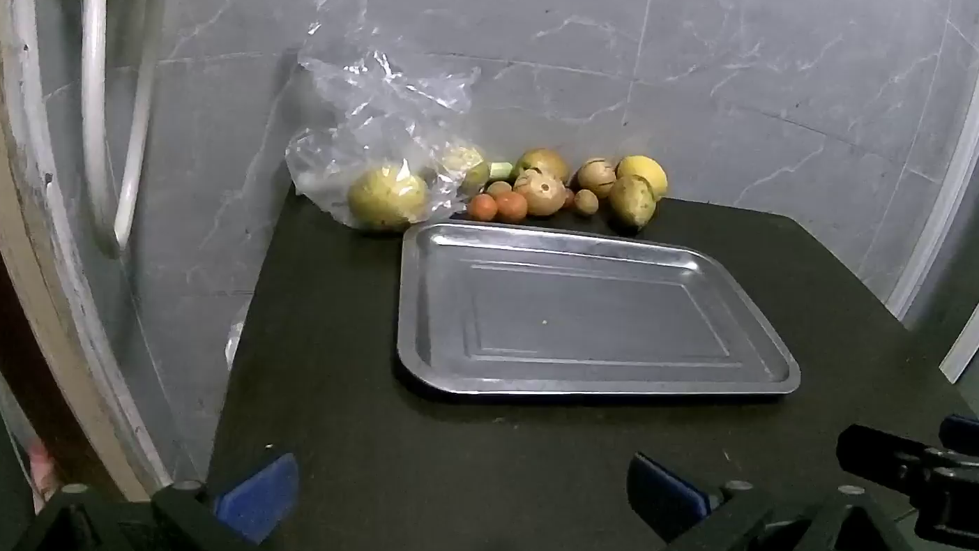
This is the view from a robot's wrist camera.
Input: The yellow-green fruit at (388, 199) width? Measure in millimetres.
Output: 70 mm
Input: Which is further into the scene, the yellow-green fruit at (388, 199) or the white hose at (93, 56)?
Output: the yellow-green fruit
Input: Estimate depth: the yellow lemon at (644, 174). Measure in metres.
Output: 0.561 m
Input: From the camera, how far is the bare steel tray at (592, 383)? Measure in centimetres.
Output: 33.4 cm
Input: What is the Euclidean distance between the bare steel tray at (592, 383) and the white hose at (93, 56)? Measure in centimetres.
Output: 42.8 cm
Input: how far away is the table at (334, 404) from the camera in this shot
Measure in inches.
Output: 12.0 in
